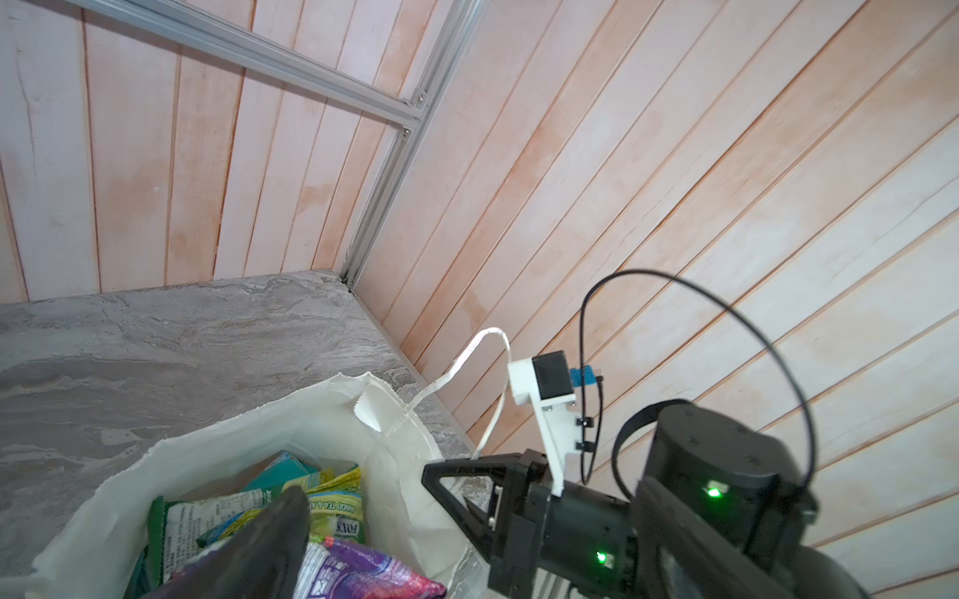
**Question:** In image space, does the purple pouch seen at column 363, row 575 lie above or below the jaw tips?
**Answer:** below

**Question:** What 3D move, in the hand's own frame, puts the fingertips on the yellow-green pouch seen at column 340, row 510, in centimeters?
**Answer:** 11.7 left; 20.1 down; 12.9 forward

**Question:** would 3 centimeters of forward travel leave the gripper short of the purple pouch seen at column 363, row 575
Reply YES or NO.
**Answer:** YES

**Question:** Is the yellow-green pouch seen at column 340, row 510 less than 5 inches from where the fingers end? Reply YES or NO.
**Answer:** NO

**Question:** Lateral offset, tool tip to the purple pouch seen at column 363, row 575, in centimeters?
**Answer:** 6.6 left

